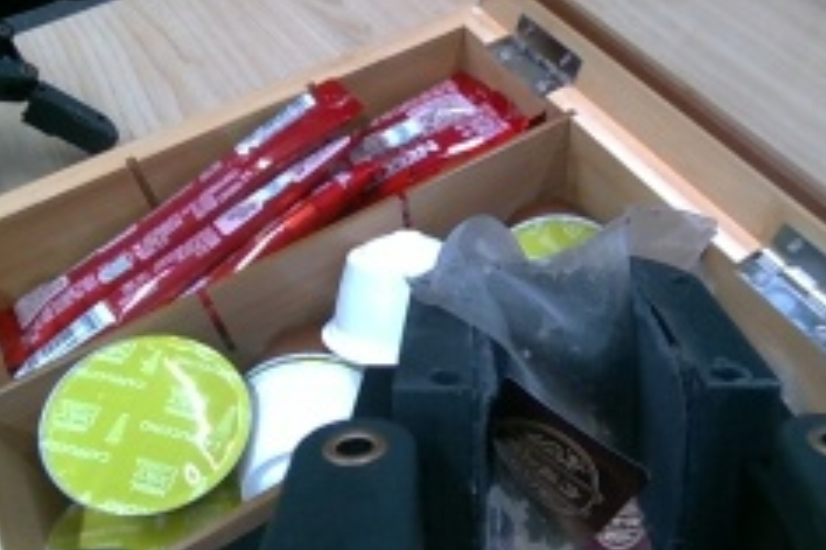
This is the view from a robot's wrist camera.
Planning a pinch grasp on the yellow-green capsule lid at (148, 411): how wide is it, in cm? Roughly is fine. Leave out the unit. 5
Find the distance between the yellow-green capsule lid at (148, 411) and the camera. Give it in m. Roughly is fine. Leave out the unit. 0.21
